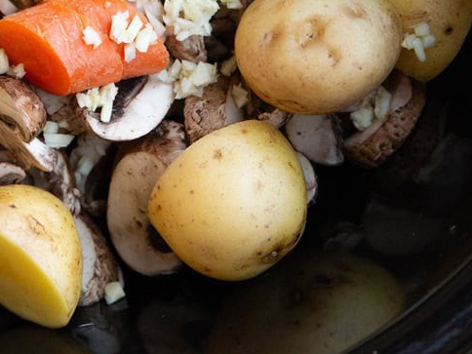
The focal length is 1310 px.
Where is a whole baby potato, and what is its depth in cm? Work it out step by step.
Position in the image: (317, 43)
Edges: (235, 60), (400, 24)
Span in pixels = √((400 - 235)² + (60 - 24)²) = 169 px
Real span ≈ 4.6 cm
Depth = focal length · real span / span in pixels = 1310 · 4.6 / 169 = 35.7 cm
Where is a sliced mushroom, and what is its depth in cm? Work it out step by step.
Position in the image: (136, 200)
Edges: (135, 271), (162, 122)
Span in pixels = √((162 - 135)² + (271 - 122)²) = 151 px
Real span ≈ 4.4 cm
Depth = focal length · real span / span in pixels = 1310 · 4.4 / 151 = 38.2 cm
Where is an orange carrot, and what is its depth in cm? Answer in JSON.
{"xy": [76, 43], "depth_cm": 36.3}
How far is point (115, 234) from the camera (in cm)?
38.5
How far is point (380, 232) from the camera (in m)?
0.36
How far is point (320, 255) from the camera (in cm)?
36.4
